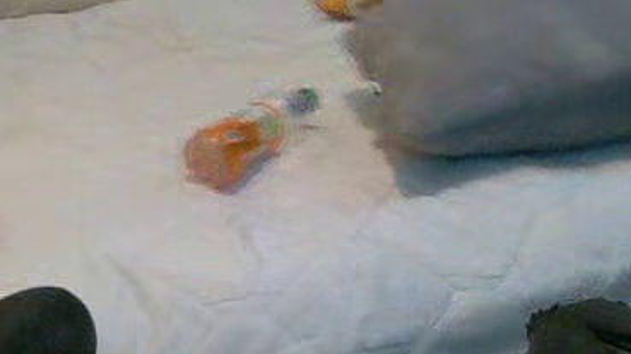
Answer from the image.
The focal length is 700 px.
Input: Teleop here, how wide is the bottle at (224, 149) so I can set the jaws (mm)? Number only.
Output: 50
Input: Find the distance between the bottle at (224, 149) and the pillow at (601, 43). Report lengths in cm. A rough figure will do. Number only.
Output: 33
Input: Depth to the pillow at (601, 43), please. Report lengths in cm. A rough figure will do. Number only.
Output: 57
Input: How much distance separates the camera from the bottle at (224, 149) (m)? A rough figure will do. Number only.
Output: 0.63
